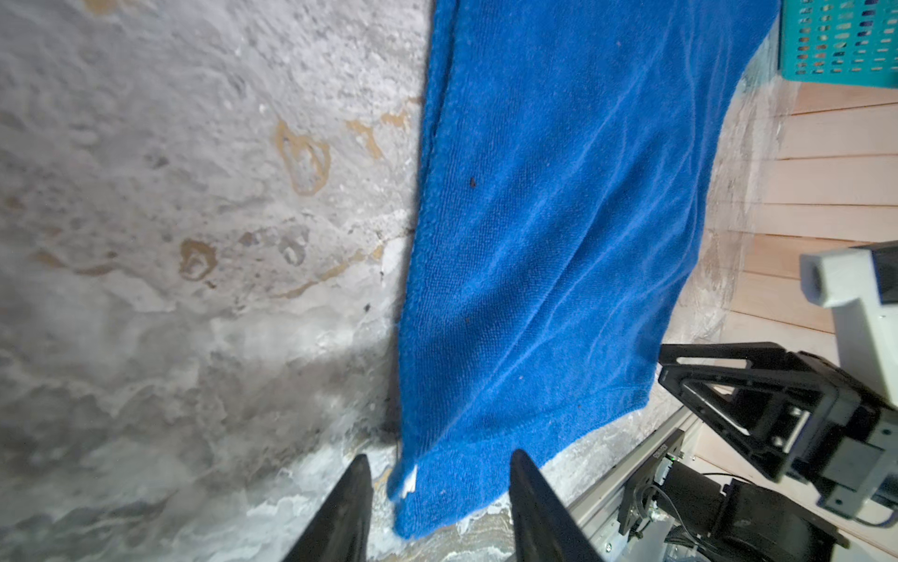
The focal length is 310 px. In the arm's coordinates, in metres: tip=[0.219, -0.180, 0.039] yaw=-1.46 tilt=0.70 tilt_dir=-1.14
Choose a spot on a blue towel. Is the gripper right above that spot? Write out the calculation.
Blue towel: at (578, 94)
Where the gripper would land: (385, 418)
Error right in the image ≈ 0.083 m
Error up in the image ≈ 0.112 m
Image right, in the arm's axes = (cos(yaw), sin(yaw)) = (cos(-1.46), sin(-1.46)) = (0.111, -0.994)
Image up, in the arm's axes = (-sin(yaw), cos(yaw)) = (0.994, 0.111)
Move = error right × image right + error up × image up = 0.083 × (0.111, -0.994) + 0.112 × (0.994, 0.111) = (0.121, -0.070) m
New position = tip + move = (0.219, -0.180) + (0.121, -0.070) = (0.340, -0.250) m
Length of the move = √(0.121² + (-0.070)²) = 0.140 m
Lined up (within 0.02 m)? 0.140 ≥ 0.02, so no
